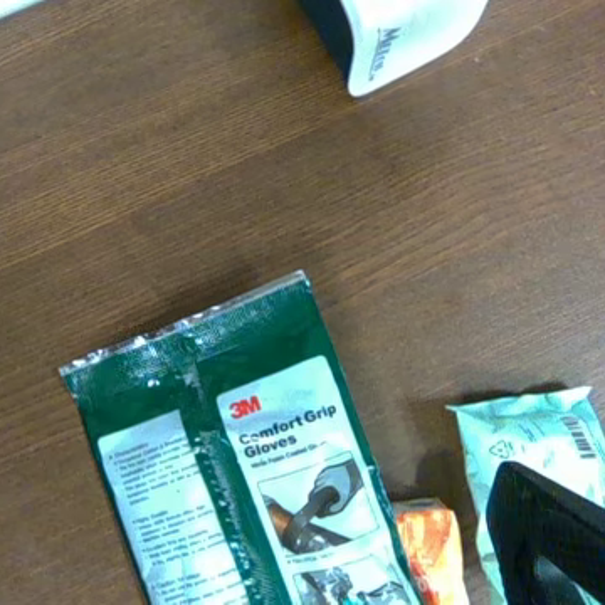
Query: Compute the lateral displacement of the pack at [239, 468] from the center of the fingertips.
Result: Right 8 mm
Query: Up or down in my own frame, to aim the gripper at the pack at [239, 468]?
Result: Down
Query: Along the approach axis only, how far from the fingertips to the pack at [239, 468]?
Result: 138 mm
